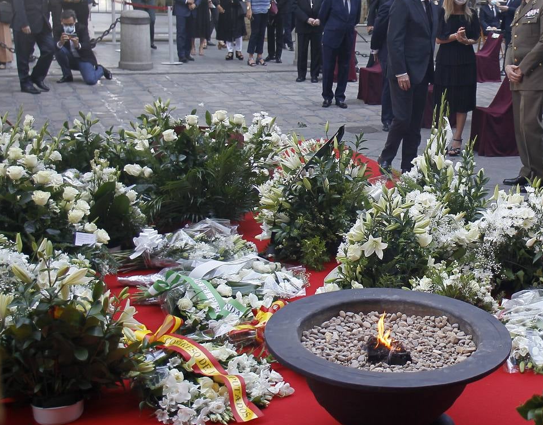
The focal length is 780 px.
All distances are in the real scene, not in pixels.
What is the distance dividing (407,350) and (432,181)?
7.48 ft

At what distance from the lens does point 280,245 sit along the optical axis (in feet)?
17.5

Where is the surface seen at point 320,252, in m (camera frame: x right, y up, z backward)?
(0.33, -0.27, -5.22)

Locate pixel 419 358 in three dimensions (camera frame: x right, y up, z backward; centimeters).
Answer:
(60, -59, -317)

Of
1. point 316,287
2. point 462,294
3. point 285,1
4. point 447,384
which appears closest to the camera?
point 447,384

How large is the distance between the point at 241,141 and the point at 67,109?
505 centimetres

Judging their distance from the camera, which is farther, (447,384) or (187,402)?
(187,402)

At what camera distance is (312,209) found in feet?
17.6

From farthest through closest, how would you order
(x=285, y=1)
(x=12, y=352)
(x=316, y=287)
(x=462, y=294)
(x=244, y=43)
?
(x=244, y=43) > (x=285, y=1) > (x=316, y=287) > (x=462, y=294) > (x=12, y=352)

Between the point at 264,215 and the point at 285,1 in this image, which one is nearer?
the point at 264,215

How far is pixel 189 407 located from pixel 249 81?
35.4ft

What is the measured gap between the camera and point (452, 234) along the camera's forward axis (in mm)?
4608

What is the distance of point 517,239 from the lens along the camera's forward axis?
4.66 meters

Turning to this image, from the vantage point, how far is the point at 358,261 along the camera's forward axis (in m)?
4.40

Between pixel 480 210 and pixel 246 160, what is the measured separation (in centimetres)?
189

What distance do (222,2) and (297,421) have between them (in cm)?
1388

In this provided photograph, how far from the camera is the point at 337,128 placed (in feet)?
32.7

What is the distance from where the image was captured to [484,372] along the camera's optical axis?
277 centimetres

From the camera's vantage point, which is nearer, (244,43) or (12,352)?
(12,352)

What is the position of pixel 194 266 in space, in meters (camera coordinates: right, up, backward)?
(-0.48, -0.34, -4.89)

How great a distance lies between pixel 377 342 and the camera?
125 inches

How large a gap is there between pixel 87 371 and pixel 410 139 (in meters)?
4.91

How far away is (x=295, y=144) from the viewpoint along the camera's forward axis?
19.7 feet
